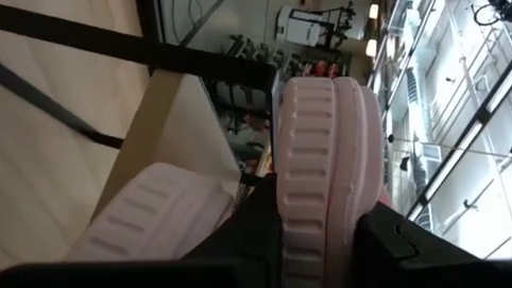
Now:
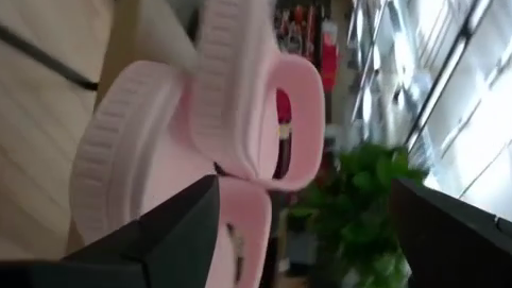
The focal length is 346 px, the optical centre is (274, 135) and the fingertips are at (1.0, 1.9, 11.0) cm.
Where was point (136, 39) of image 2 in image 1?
[163, 137]
